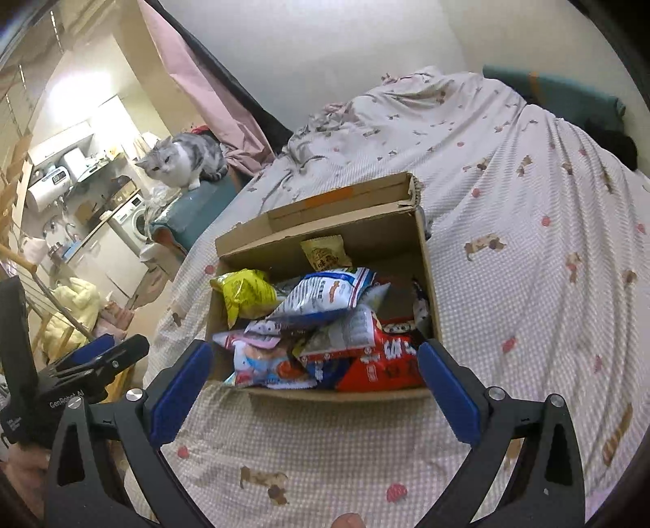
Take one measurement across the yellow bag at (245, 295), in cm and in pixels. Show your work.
True span ≈ 6.6 cm
Edge pixels: (235, 271), (256, 319)
Span in pixels = sqrt((256 - 235)^2 + (319 - 271)^2) = 52 px
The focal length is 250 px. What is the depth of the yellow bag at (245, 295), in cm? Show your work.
Distance = focal length * true span / span in pixels = 250 * 6.6 / 52 = 31.7 cm
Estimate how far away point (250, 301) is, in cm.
29.6
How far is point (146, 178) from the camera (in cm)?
236.7
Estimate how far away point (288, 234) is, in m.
0.314
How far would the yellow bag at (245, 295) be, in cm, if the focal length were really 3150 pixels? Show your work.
Distance = focal length * true span / span in pixels = 3150 * 6.6 / 52 = 399.8 cm
